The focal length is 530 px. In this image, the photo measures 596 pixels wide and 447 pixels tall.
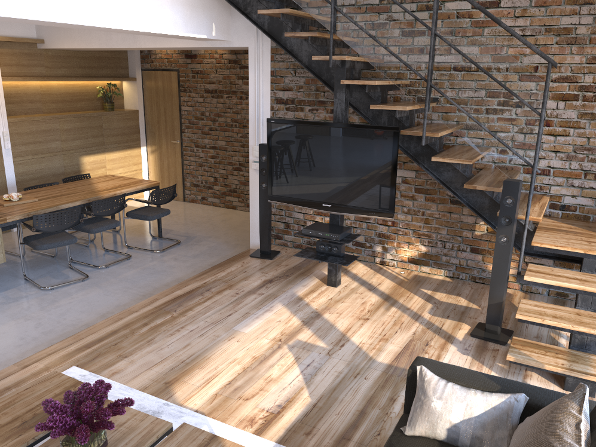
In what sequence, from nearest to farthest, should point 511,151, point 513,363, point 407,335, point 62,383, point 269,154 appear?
point 62,383
point 513,363
point 511,151
point 407,335
point 269,154

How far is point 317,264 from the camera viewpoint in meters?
5.50

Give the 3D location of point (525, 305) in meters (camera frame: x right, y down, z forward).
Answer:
(1.59, 0.57, 3.71)

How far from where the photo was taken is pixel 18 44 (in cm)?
696

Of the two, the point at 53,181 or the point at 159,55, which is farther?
the point at 159,55

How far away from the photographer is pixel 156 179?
9.08 meters

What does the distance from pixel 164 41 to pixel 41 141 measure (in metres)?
2.45

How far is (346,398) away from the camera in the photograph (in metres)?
3.22

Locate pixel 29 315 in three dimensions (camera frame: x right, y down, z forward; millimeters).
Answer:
(-2382, 815, 4682)

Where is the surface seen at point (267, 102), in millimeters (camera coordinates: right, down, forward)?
(-328, -1300, 5720)

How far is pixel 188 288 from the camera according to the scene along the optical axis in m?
4.81

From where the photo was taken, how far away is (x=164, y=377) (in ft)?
11.1

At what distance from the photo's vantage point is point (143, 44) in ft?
20.8

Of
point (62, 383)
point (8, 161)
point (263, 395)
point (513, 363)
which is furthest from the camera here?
point (8, 161)

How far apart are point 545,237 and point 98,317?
3.77 metres

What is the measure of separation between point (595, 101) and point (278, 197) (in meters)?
2.73

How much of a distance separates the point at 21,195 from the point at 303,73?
3.22m

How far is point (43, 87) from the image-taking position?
7533 millimetres

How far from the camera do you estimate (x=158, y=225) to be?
22.6 ft

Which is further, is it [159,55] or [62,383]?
[159,55]

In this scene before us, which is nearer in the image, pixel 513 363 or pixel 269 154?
pixel 513 363

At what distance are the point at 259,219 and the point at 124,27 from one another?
7.34 feet

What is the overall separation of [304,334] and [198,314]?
92 cm
